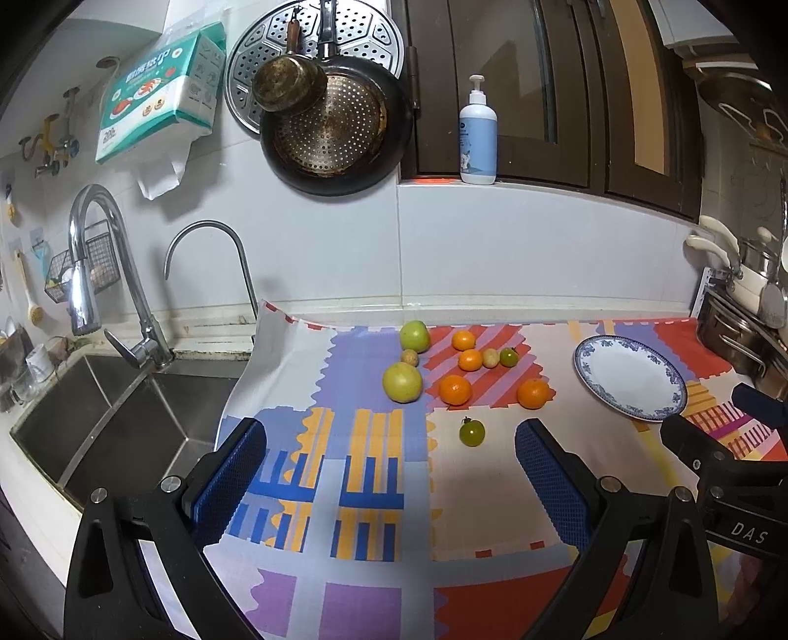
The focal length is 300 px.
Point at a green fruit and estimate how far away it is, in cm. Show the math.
Pixel: (414, 336)
Endpoints: (414, 320), (414, 350)
Size in pixels = 350 − 320 = 30 px
True size ≈ 4.4 cm
Depth = focal length × true size / size in pixels = 300 × 4.4 / 30 = 44.0 cm
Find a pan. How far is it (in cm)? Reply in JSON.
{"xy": [338, 147], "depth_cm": 34.6}
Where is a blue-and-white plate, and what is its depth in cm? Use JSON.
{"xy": [622, 372], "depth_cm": 37.1}
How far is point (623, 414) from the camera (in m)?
0.304
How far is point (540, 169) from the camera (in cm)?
42.9
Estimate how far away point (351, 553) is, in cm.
20.4
